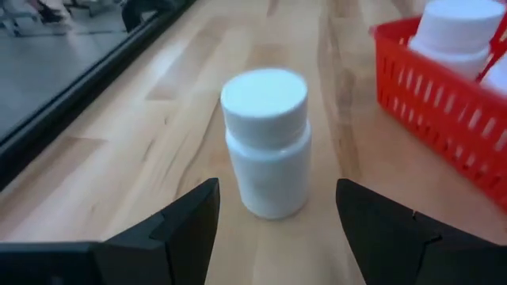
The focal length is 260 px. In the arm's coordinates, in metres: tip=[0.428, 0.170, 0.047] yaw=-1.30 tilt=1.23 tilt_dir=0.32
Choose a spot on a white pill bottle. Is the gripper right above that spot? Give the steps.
White pill bottle: pixel (264, 94)
Where the gripper would land: (285, 235)
Gap right in the image ≈ -0.002 m
Gap up in the image ≈ 0.019 m
Image right, in the arm's axes = (cos(yaw), sin(yaw)) = (cos(-1.30), sin(-1.30)) = (0.267, -0.964)
Image up, in the arm's axes = (-sin(yaw), cos(yaw)) = (0.964, 0.267)
Move = gap right · image right + gap up · image up = -0.002 · (0.267, -0.964) + 0.019 · (0.964, 0.267) = (0.018, 0.007) m
Goal = tip + move = (0.428, 0.170) + (0.018, 0.007) = (0.446, 0.177) m
Length of the move = √(0.018² + 0.007²) = 0.019 m
Lined up (within 0.02 m)? 0.019 < 0.02, so yes
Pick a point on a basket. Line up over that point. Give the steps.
Basket: pixel (451, 112)
Where the gripper would land: (285, 235)
Gap right in the image ≈ 0.092 m
Gap up in the image ≈ 0.040 m
Image right, in the arm's axes = (cos(yaw), sin(yaw)) = (cos(-1.30), sin(-1.30)) = (0.267, -0.964)
Image up, in the arm's axes = (-sin(yaw), cos(yaw)) = (0.964, 0.267)
Move = gap right · image right + gap up · image up = 0.092 · (0.267, -0.964) + 0.040 · (0.964, 0.267) = (0.063, -0.078) m
Goal = tip + move = (0.428, 0.170) + (0.063, -0.078) = (0.491, 0.092) m
Length of the move = √(0.063² + (-0.078)²) = 0.100 m
Lined up before moving (within 0.02 m)? 0.100 ≥ 0.02, so no
